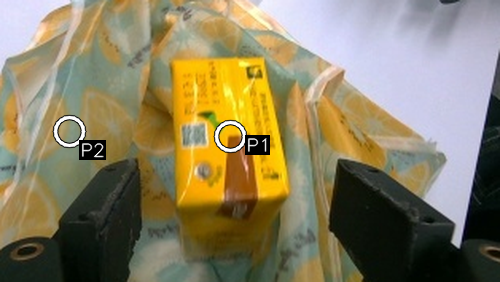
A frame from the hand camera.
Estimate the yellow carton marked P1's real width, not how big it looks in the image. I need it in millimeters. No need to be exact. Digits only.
43
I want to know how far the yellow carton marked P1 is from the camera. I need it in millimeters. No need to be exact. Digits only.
142
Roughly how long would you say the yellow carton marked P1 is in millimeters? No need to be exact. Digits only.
81
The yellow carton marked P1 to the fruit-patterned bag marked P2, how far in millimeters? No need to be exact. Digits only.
74
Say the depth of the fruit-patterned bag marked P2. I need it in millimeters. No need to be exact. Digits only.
158
